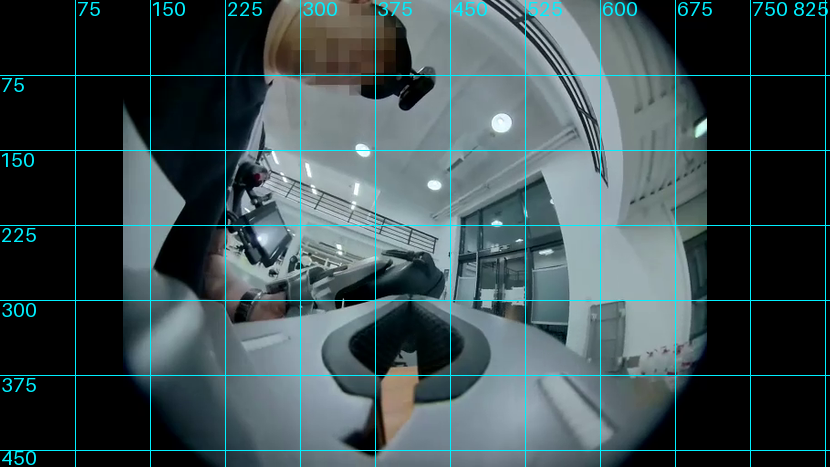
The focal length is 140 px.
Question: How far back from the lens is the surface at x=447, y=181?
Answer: approx. 14.5 feet

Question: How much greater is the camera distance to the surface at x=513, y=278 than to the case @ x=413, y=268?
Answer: approx. 8.6 feet

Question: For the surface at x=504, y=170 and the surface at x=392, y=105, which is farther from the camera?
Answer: the surface at x=504, y=170

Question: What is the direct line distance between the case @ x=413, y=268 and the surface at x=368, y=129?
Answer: approx. 14.2 feet

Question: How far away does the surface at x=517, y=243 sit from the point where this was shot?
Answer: approx. 9.6 feet

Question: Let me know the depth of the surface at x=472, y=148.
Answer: approx. 10.7 feet

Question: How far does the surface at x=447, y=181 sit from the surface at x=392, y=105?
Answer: approx. 9.2 feet

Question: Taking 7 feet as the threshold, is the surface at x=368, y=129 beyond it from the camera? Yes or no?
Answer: yes

